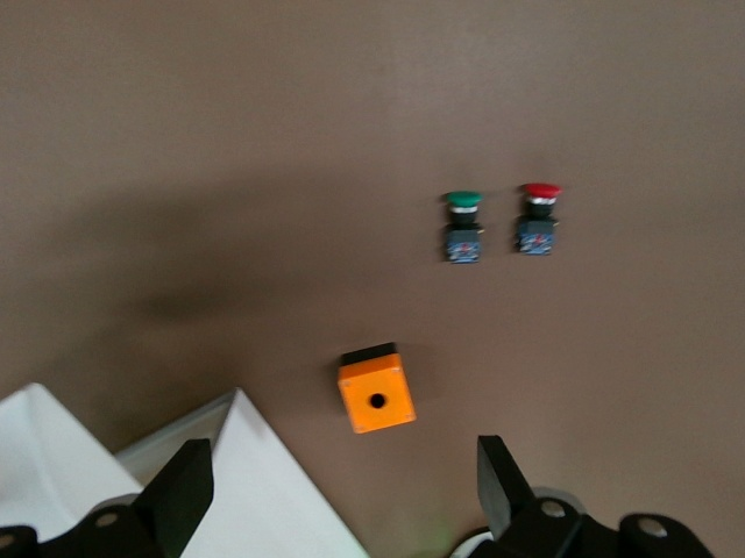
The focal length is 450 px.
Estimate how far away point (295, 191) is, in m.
0.512
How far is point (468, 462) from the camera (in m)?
0.646
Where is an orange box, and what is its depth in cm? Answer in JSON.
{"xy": [374, 386], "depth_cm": 52.7}
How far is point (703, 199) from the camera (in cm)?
53.1
